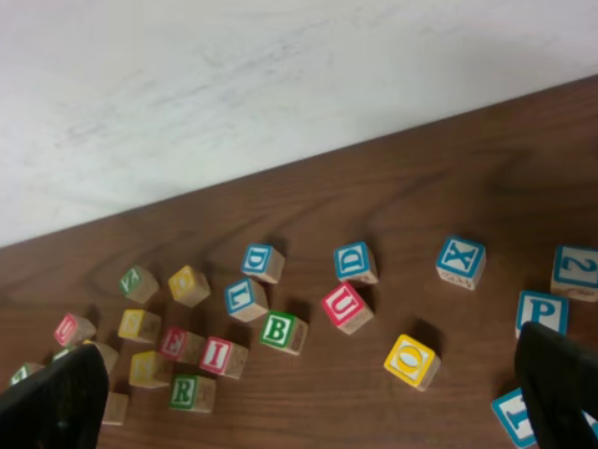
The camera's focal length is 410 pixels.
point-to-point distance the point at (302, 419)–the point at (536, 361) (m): 0.306
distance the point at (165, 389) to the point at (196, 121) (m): 0.288
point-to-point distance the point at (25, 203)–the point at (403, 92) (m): 0.546
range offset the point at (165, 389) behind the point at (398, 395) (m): 0.100
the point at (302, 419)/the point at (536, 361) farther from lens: point at (302, 419)
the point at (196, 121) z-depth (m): 0.439
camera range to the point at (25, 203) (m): 0.587
